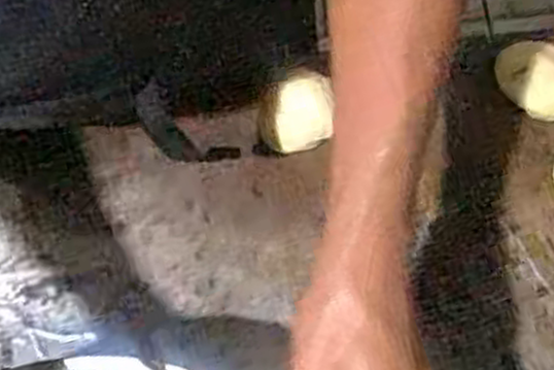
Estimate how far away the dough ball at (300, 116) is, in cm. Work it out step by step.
Edges: (297, 68), (297, 153)
True size ~ 6.7 cm
Apparent size = 153 - 68 = 85 px
Focal length ~ 820 px
Distance from the camera = focal length * true size / apparent size = 820 * 6.7 / 85 = 64.6 cm
